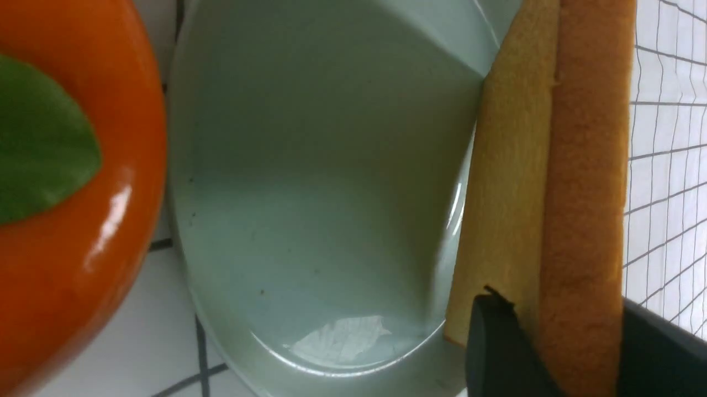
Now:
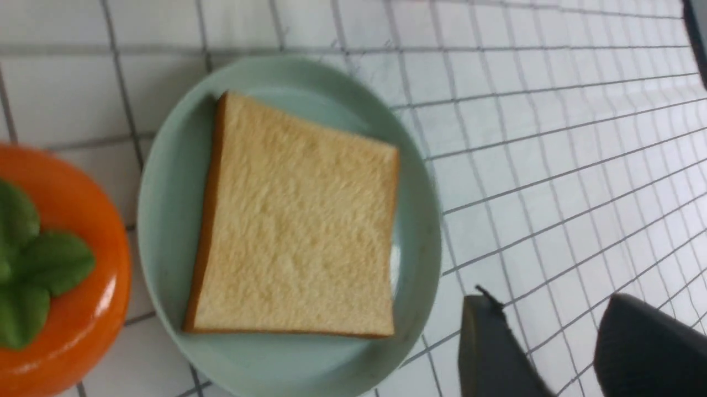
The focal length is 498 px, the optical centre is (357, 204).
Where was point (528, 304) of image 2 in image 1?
hidden
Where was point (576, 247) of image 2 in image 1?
[632, 242]
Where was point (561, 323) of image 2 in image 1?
hidden
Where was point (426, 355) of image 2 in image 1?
hidden
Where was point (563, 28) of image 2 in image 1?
out of view
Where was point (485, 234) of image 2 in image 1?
hidden
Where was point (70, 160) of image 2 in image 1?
out of view
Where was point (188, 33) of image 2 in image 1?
out of view
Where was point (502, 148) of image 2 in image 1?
hidden
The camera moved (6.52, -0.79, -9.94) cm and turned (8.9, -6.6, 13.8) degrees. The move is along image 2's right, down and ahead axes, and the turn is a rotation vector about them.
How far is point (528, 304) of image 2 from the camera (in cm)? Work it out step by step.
Match in image 1: hidden, so can't triangulate
Depth by eye ≈ 40.3 cm
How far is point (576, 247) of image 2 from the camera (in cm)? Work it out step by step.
Match in image 1: (632, 242)
Lens distortion: small
Without the rotation = (632, 242) rotated by (-8.9, 6.6, -13.8) degrees = (728, 246)
Shift in x = 728 - 576 = 152 px
Pixels from centre = 728 - 357 = 371 px
Depth = (focal length * move right - pixels from centre * move ahead) / shift = (498 * 6.52 - 371 * (-9.94)) / 152 = (3246.96 - (-3687.74)) / 152 = 6934.7 / 152 = 45.6 cm
